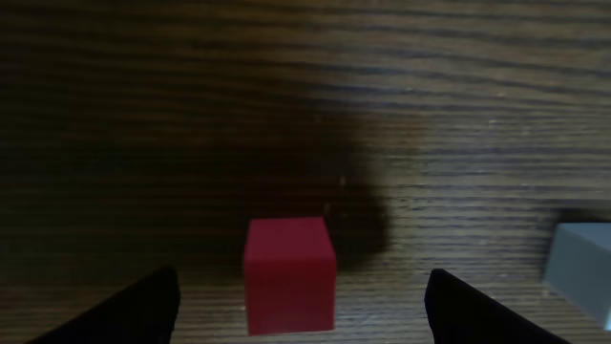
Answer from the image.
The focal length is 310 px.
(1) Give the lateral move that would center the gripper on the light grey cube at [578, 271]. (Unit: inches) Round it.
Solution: Right by 4 in
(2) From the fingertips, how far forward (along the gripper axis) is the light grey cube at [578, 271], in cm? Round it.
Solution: About 2 cm
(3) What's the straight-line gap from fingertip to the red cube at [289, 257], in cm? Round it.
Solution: About 2 cm
